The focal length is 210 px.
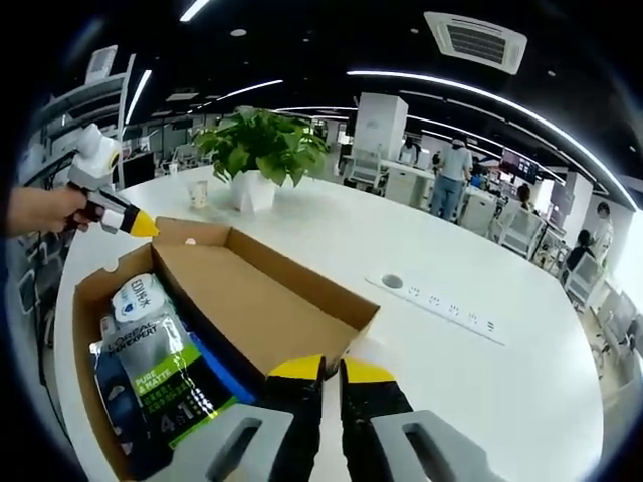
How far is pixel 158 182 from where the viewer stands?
2.991ft

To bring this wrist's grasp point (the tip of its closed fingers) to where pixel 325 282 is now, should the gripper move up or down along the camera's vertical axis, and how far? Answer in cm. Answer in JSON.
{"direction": "up", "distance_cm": 2.4}

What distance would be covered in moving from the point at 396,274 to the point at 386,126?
5.10m

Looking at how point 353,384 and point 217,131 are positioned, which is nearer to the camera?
point 353,384

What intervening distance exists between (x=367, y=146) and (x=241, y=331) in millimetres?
5312

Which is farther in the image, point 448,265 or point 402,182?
point 402,182

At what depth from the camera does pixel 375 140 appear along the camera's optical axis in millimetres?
4453

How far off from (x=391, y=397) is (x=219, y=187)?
3.210 ft

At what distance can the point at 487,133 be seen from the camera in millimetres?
3930

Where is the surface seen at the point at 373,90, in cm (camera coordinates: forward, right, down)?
(397.0, 103.6, -414.3)

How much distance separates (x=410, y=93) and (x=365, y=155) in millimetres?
2773

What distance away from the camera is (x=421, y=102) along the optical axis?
4.08m

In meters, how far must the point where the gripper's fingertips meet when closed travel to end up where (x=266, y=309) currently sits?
0.13

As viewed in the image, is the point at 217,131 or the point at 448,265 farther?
the point at 448,265

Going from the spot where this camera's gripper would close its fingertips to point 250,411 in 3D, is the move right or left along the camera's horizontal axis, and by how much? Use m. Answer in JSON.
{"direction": "left", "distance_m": 0.039}

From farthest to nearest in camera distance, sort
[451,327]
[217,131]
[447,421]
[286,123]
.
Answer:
[286,123] > [217,131] > [451,327] > [447,421]

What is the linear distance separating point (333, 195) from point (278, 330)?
0.72 m

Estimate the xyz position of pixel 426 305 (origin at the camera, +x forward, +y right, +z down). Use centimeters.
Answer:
(33.4, 16.4, 8.3)

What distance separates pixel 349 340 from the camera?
227mm

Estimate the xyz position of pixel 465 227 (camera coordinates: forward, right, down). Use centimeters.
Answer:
(256.0, 190.6, -43.5)

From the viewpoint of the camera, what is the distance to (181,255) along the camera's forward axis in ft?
0.80

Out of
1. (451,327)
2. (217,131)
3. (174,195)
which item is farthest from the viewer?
(174,195)

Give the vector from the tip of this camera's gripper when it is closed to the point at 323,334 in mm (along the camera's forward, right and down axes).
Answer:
(92, -20, 28)

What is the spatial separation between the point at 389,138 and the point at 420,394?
5.25m

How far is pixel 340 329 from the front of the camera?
247mm

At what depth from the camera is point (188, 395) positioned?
10.6cm

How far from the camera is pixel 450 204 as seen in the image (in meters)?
2.32
